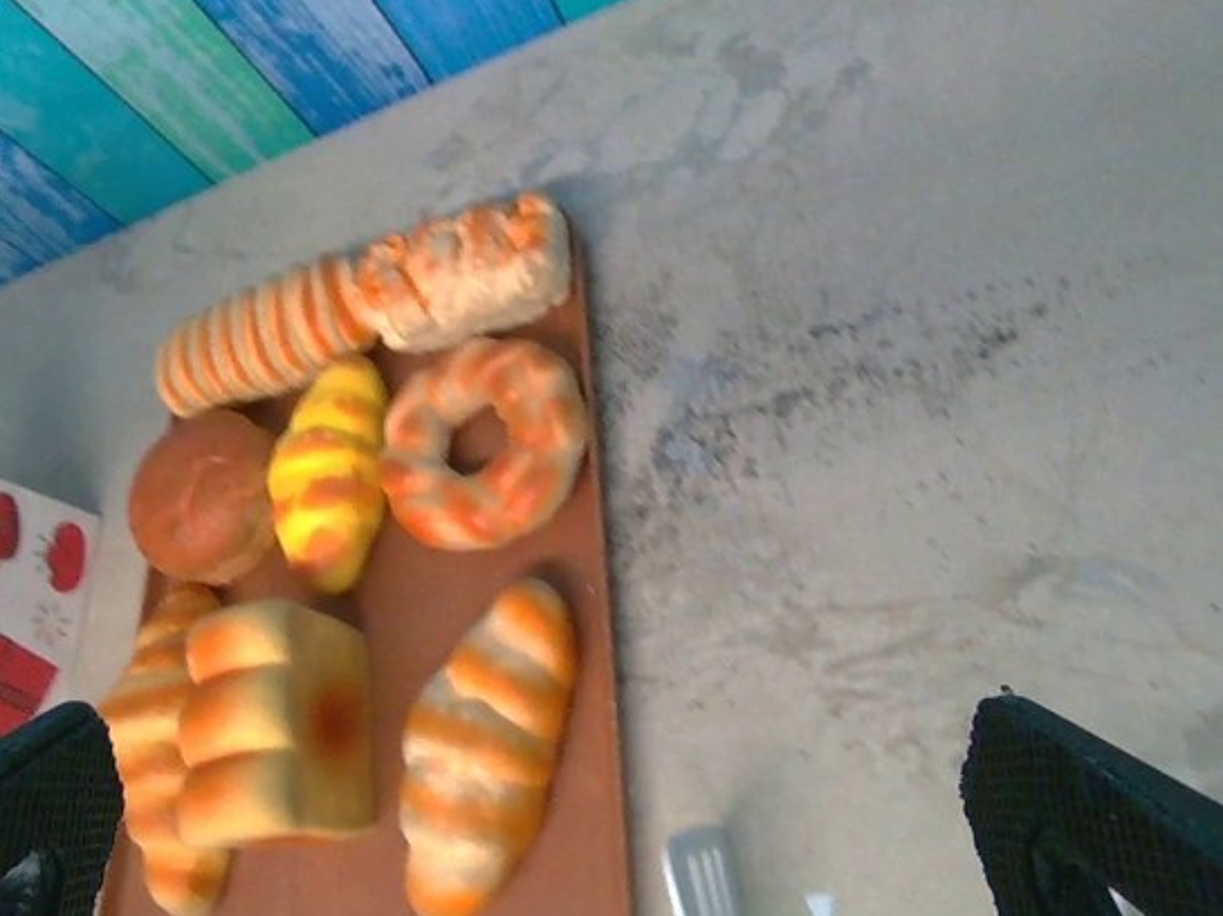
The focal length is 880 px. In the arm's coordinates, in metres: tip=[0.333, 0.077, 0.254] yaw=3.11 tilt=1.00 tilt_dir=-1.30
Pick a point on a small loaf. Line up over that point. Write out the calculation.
Small loaf: at (488, 719)
Where the gripper would land: (858, 829)
Offset right in the picture ≈ -0.123 m
Offset up in the picture ≈ 0.040 m
Picture right, in the arm's axes = (cos(yaw), sin(yaw)) = (cos(3.11), sin(3.11)) = (-1.000, 0.032)
Picture up, in the arm's axes = (-sin(yaw), cos(yaw)) = (-0.032, -1.000)
Move = offset right * picture right + offset up * picture up = -0.123 * (-1.000, 0.032) + 0.040 * (-0.032, -1.000) = (0.122, -0.044) m
Target = tip + move = (0.333, 0.077) + (0.122, -0.044) = (0.455, 0.033) m
Distance to move = sqrt(0.122^2 + (-0.044)^2) = 0.130 m
Lined up before moving (within 0.02 m)? 0.130 >= 0.02, so no
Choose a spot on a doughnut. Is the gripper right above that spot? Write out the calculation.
Doughnut: at (447, 508)
Where the gripper would land: (858, 829)
Offset right in the picture ≈ -0.148 m
Offset up in the picture ≈ 0.132 m
Picture right, in the arm's axes = (cos(yaw), sin(yaw)) = (cos(3.11), sin(3.11)) = (-1.000, 0.032)
Picture up, in the arm's axes = (-sin(yaw), cos(yaw)) = (-0.032, -1.000)
Move = offset right * picture right + offset up * picture up = -0.148 * (-1.000, 0.032) + 0.132 * (-0.032, -1.000) = (0.144, -0.137) m
Target = tip + move = (0.333, 0.077) + (0.144, -0.137) = (0.477, -0.060) m
Distance to move = sqrt(0.144^2 + (-0.137)^2) = 0.199 m
Lined up (within 0.02 m)? 0.199 >= 0.02, so no
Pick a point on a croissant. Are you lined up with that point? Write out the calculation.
Croissant: at (328, 501)
Where the gripper would land: (858, 829)
Offset right in the picture ≈ -0.208 m
Offset up in the picture ≈ 0.144 m
Picture right, in the arm's axes = (cos(yaw), sin(yaw)) = (cos(3.11), sin(3.11)) = (-1.000, 0.032)
Picture up, in the arm's axes = (-sin(yaw), cos(yaw)) = (-0.032, -1.000)
Move = offset right * picture right + offset up * picture up = -0.208 * (-1.000, 0.032) + 0.144 * (-0.032, -1.000) = (0.203, -0.151) m
Target = tip + move = (0.333, 0.077) + (0.203, -0.151) = (0.536, -0.074) m
Distance to move = sqrt(0.203^2 + (-0.151)^2) = 0.253 m
Lined up (within 0.02 m)? 0.253 >= 0.02, so no
